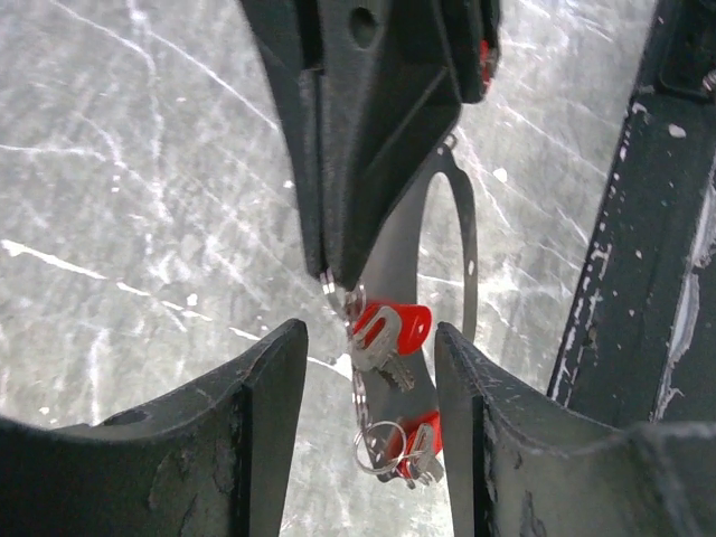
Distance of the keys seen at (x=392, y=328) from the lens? 18 centimeters.
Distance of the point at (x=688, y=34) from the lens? 35 centimeters.
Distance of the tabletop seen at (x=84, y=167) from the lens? 41 centimeters.
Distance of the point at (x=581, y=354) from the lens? 30 centimeters.
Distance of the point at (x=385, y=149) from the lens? 15 centimeters.
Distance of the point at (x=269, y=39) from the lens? 14 centimeters.
